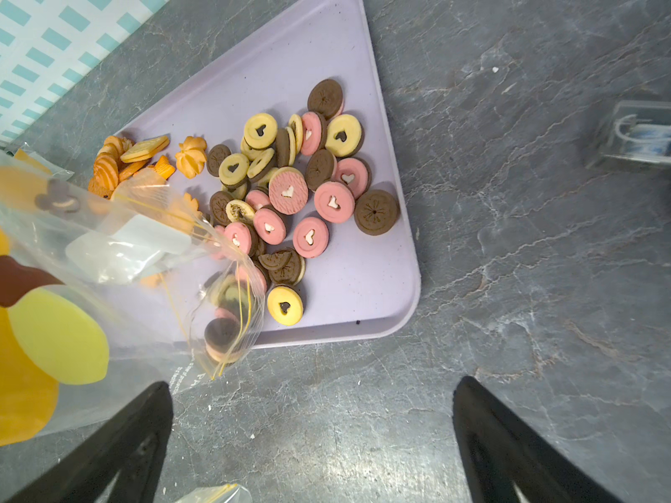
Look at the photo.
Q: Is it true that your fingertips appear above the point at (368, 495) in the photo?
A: Yes
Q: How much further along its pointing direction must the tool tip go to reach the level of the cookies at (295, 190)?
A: 155 millimetres
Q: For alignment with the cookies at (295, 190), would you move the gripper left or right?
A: Left
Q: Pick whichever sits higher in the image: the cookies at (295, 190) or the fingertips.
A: The cookies at (295, 190)
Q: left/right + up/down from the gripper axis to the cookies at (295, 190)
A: 12 millimetres to the left, 23 millimetres up
